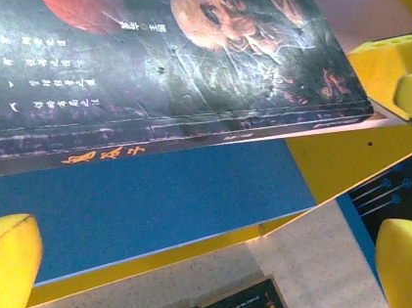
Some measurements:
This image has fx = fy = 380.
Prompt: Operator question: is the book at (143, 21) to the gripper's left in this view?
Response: Yes

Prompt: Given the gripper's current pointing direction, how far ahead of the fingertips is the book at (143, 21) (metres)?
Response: 0.078 metres

